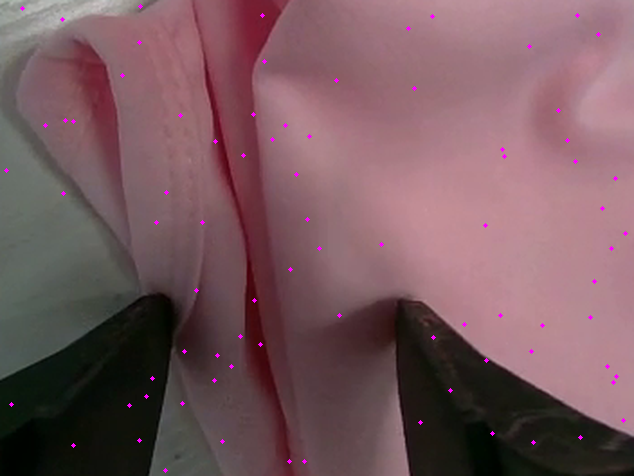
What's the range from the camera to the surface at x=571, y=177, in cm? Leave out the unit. 16.7
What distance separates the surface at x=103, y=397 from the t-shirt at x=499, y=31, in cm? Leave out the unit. 9.6
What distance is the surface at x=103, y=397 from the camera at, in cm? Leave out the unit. 10.5
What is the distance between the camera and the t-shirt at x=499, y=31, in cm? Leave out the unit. 13.4
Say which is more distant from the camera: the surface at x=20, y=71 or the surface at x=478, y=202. surface at x=478, y=202
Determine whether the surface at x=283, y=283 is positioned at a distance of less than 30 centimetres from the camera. Yes.
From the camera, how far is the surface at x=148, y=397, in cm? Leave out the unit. 13.3
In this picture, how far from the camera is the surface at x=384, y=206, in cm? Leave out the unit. 14.2
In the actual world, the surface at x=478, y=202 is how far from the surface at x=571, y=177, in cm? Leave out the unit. 2.8
